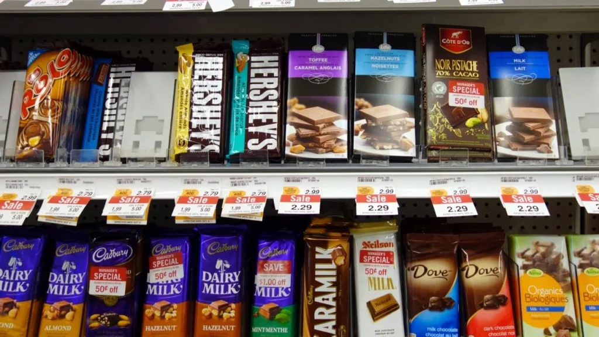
Based on the photo, the length of the boxed chocolate bar at pixel (455, 92) is estimated at 6.8 in.
The true width of the boxed chocolate bar at pixel (455, 92) is 3.5 in.
